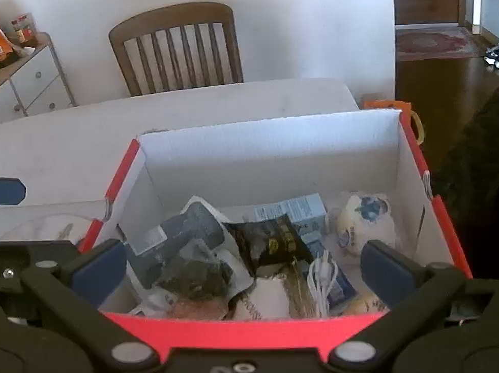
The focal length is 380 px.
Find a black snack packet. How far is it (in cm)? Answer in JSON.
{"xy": [271, 242], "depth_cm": 31.3}
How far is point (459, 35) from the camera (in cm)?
251.4
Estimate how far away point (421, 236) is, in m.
0.294
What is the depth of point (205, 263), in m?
0.300
